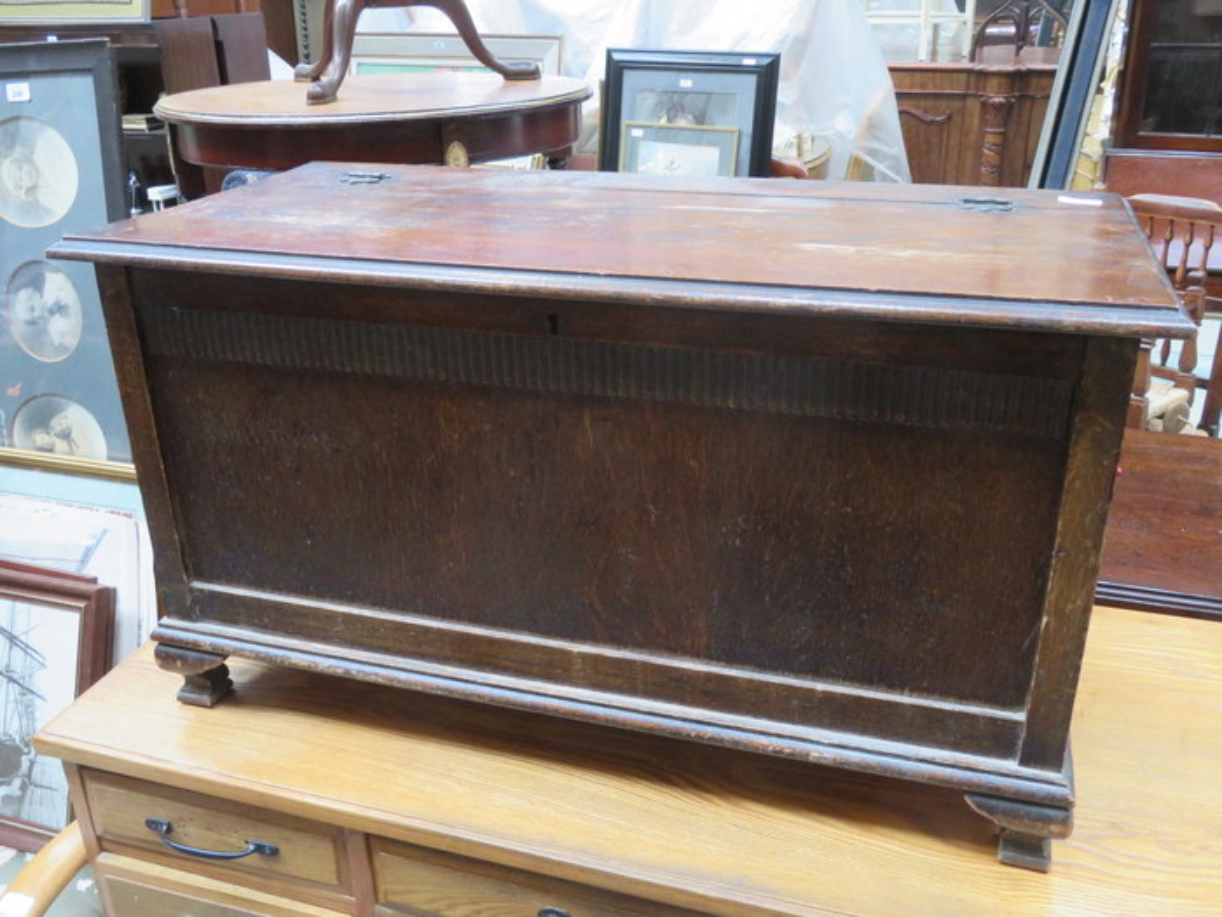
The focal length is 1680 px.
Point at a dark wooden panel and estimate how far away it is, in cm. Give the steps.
Location: (618, 491)
Opposite edges: (164, 428), (1044, 540)
Size in pixels = √((1044 - 164)² + (540 - 428)²) = 887 px
Real size ≈ 75.3 cm
Depth = focal length × real size / size in pixels = 1680 × 75.3 / 887 = 142.6 cm
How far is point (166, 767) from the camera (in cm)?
158.7
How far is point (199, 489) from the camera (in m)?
1.568
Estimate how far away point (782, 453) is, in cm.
137.2
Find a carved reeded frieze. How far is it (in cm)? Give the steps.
Location: (620, 372)
Opposite edges: (145, 330), (1067, 407)
Size in pixels = √((1067 - 145)² + (407 - 330)²) = 925 px
Real size ≈ 75.6 cm
Depth = focal length × real size / size in pixels = 1680 × 75.6 / 925 = 137.3 cm
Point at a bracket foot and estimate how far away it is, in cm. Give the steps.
Location: (1025, 828)
Opposite edges: (967, 802), (1067, 835)
Size in pixels = √((1067 - 967)² + (835 - 802)²) = 105 px
Real size ≈ 8.8 cm
Depth = focal length × real size / size in pixels = 1680 × 8.8 / 105 = 140.8 cm
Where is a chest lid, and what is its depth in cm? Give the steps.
Location: (681, 241)
Opposite edges: (53, 250), (1161, 276)
Size in pixels = √((1161 - 53)² + (276 - 250)²) = 1108 px
Real size ≈ 95.1 cm
Depth = focal length × real size / size in pixels = 1680 × 95.1 / 1108 = 144.2 cm
